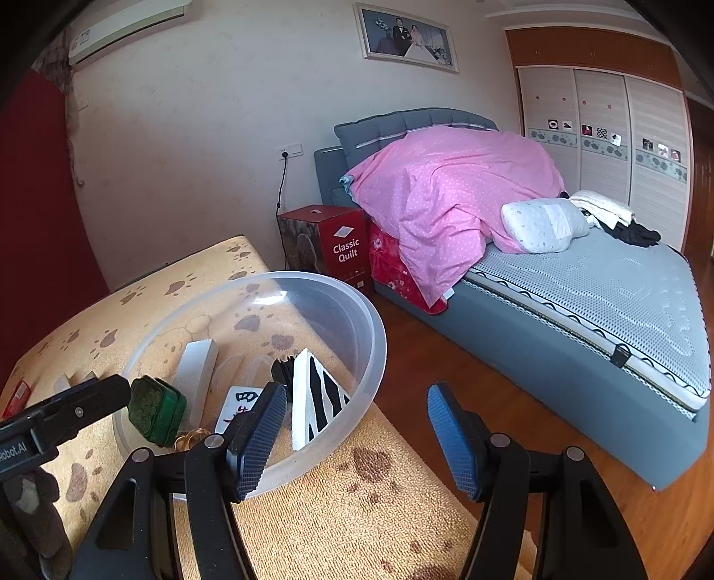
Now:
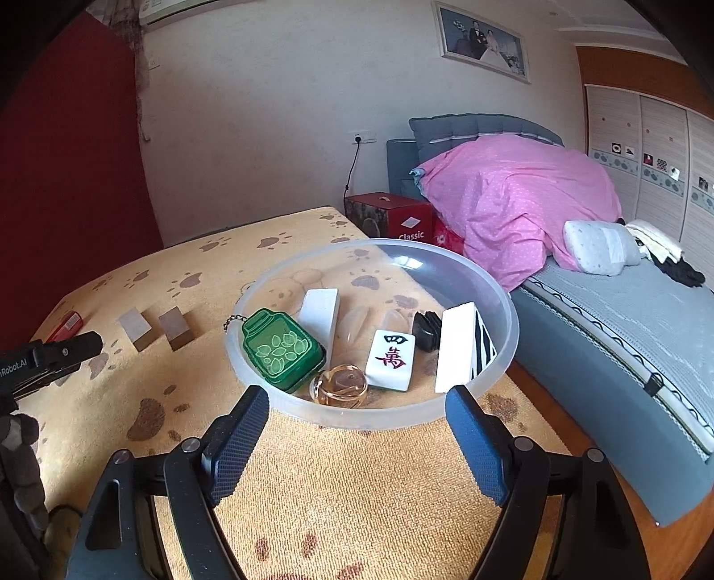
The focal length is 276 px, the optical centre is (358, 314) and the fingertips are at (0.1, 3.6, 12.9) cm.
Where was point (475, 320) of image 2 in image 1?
[309, 370]
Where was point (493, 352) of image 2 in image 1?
[345, 399]
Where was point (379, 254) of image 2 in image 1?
[270, 286]
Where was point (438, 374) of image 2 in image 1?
[292, 430]
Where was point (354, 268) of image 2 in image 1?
[240, 309]
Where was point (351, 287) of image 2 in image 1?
[233, 332]
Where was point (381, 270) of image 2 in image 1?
[266, 306]
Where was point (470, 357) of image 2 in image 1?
[306, 414]
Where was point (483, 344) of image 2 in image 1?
[326, 395]
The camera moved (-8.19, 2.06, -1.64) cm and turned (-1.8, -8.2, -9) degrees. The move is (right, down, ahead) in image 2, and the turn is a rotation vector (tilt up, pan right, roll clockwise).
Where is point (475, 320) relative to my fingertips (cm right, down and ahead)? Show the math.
Match in image 1: (309, 370)
Lens distortion: small
Without the rotation = (309, 370) rotated by (1.8, 8.2, 9) degrees = (342, 355)
Shift in x = 342 - 475 = -133 px
Pixels from centre = 342 - 358 = -16 px
Depth = (focal length * move right - pixels from centre * move ahead) / shift = (276 * (-8.19) - (-16) * (-1.64)) / (-133) = (-2260.44 - 26.24) / (-133) = -2286.68 / (-133) = 17.2 cm
Right of the camera: about 7.7 cm
Down from the camera: about 0.4 cm
From the fingertips = (right, down, depth) - fingertips = (7.7, 0.4, 17.2) - (0.1, 3.6, 12.9) = (7.6, -3.2, 4.3) cm
Between the fingers? no
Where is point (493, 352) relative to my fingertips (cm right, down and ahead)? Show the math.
Match in image 1: (345, 399)
Lens distortion: too large to triangulate
Depth by eye: about 16.9 cm
Right of the camera: about 9.1 cm
Down from the camera: about 2.6 cm
From the fingertips = (right, down, depth) - fingertips = (9.1, 2.6, 16.9) - (0.1, 3.6, 12.9) = (9.0, -1.0, 4.0) cm
Between the fingers? no
